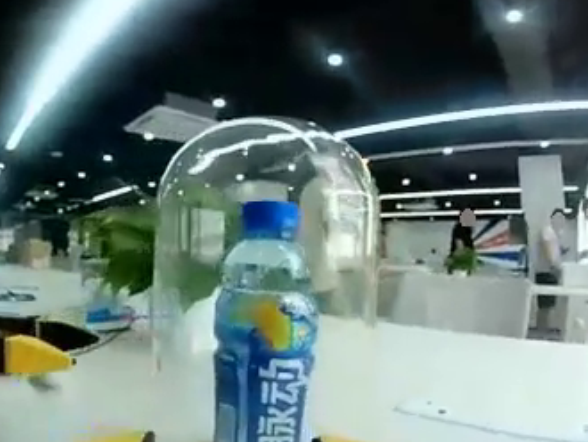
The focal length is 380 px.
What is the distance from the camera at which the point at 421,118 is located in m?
3.925

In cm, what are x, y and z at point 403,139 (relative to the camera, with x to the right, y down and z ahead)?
(138.0, -101.4, 449.5)

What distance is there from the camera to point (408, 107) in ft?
12.477

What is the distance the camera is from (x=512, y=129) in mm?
3940

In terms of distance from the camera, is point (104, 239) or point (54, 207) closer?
point (104, 239)

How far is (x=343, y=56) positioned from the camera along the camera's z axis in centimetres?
309.3

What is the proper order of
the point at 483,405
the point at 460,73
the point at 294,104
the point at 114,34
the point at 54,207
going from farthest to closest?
the point at 54,207 → the point at 294,104 → the point at 460,73 → the point at 114,34 → the point at 483,405

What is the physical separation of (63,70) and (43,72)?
211 mm

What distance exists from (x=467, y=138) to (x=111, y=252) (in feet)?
15.153

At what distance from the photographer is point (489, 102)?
3475mm

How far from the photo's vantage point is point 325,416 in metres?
0.407

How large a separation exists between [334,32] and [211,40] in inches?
39.97

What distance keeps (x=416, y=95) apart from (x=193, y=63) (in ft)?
7.196

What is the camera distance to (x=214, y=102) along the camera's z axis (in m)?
3.824

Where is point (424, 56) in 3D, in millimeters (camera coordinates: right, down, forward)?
(1192, -1454, 2967)

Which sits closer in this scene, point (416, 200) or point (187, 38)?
point (187, 38)

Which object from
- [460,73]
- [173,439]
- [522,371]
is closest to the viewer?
[173,439]

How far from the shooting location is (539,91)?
10.214 feet

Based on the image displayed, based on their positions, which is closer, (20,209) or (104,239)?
(104,239)

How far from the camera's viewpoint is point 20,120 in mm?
3433

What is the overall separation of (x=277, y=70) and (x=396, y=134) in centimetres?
178.7

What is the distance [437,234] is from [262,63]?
10.483 ft

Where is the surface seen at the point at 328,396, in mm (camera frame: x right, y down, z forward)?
(54, 238, 477)
